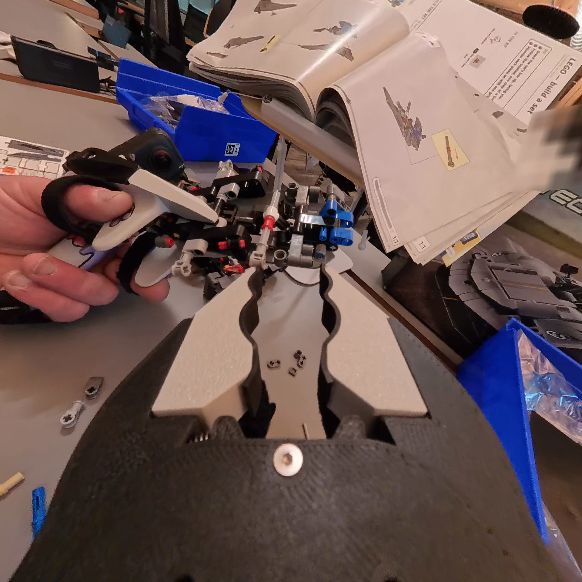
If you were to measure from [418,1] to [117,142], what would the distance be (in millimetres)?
537

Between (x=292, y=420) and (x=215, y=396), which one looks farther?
(x=292, y=420)

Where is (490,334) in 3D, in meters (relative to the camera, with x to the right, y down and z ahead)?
(0.300, 0.066, 0.368)

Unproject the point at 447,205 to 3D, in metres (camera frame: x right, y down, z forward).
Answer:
(0.187, -0.102, 0.291)

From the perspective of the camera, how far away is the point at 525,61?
0.317 metres

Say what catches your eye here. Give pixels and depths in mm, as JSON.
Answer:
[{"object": "half-built model", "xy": [252, 226], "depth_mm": 160}, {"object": "worktop", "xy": [126, 340], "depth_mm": 220}]

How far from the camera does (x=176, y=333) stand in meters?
0.085

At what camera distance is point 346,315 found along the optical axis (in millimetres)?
94

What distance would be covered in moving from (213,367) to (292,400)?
0.190 m

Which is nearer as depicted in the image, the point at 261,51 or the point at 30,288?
the point at 30,288

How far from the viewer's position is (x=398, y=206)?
28.0 cm

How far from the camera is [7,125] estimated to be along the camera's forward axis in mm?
366

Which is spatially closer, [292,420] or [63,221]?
[63,221]

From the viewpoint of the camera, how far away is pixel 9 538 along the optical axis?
12.9cm

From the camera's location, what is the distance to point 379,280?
0.477 meters

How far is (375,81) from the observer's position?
0.266 metres

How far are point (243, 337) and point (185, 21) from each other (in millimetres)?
5406

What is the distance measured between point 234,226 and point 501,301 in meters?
0.397
